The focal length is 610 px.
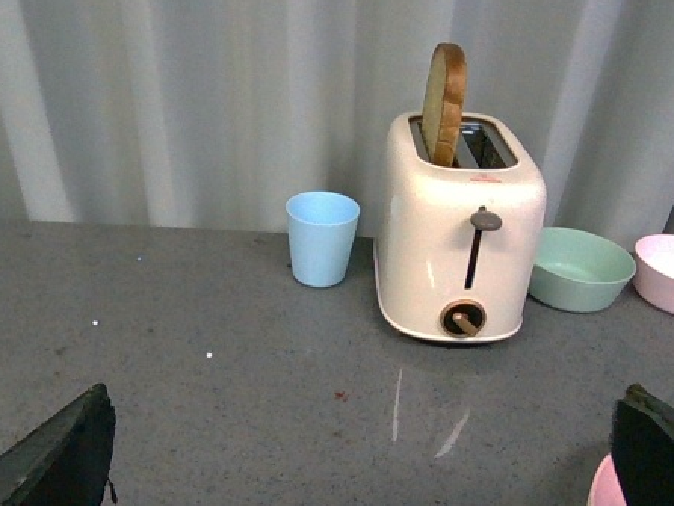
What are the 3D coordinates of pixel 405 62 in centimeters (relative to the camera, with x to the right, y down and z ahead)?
(7.3, -20.5, 66.3)

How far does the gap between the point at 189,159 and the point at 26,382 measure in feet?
1.083

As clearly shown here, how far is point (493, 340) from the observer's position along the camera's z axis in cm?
56.2

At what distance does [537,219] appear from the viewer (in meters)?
0.512

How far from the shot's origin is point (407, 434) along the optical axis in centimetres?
47.2

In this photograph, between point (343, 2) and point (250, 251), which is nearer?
point (343, 2)

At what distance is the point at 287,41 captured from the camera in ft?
2.099

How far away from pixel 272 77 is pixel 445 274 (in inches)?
11.85

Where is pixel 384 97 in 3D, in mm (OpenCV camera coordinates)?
(53, -174, 687)

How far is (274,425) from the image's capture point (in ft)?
1.548

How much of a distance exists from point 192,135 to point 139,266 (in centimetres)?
16.6

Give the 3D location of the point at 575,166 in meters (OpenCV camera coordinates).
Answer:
(0.280, -0.101, 0.729)

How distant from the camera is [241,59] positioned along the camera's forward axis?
669mm

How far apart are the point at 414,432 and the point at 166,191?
0.431 meters

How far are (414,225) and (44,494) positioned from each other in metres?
0.460

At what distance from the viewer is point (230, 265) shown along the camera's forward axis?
694 mm

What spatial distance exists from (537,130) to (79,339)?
53.5cm

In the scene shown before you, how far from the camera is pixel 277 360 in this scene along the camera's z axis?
545mm

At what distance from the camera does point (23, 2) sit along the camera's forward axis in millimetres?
615

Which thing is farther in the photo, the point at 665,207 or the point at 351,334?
the point at 665,207

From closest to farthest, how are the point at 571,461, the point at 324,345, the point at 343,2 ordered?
the point at 571,461 < the point at 324,345 < the point at 343,2

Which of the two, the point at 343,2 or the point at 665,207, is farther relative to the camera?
the point at 665,207

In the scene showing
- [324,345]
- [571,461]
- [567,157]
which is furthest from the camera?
[567,157]
